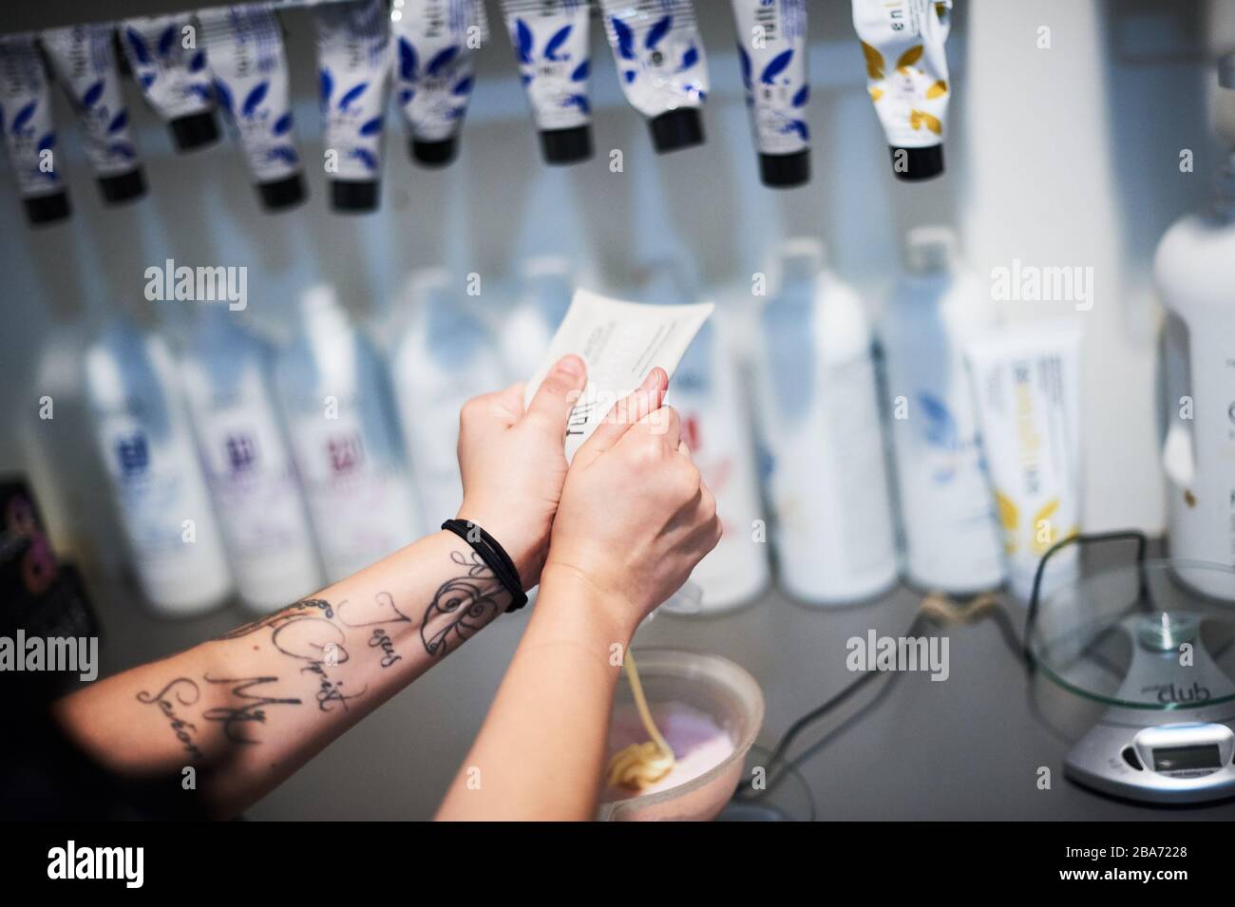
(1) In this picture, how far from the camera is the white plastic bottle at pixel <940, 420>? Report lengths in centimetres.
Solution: 114.3
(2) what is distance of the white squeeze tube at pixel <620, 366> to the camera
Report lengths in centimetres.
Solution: 101.1
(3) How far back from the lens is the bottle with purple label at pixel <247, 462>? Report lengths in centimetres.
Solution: 120.9
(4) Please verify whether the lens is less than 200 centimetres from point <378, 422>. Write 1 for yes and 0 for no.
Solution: 1
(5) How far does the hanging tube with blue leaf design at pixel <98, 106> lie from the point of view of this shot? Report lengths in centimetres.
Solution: 109.0
